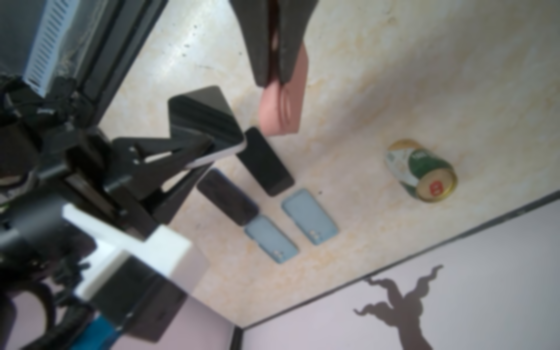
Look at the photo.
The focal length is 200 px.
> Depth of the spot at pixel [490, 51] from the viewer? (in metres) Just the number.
0.298
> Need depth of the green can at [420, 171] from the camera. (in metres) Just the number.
0.286
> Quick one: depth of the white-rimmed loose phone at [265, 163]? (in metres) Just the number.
0.408
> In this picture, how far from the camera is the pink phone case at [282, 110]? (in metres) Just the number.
0.097
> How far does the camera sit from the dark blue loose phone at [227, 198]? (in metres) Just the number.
0.459
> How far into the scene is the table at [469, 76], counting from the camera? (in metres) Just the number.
0.315
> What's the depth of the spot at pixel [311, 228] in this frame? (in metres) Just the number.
0.488
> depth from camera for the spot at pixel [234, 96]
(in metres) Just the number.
0.358
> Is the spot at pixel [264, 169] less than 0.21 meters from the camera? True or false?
false
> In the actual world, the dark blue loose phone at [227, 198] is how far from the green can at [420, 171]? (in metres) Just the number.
0.374
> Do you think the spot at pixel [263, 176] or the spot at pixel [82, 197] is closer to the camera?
spot at pixel [82, 197]
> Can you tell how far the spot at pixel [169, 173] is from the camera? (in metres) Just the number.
0.162
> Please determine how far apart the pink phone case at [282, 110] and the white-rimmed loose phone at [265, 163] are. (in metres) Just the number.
0.312
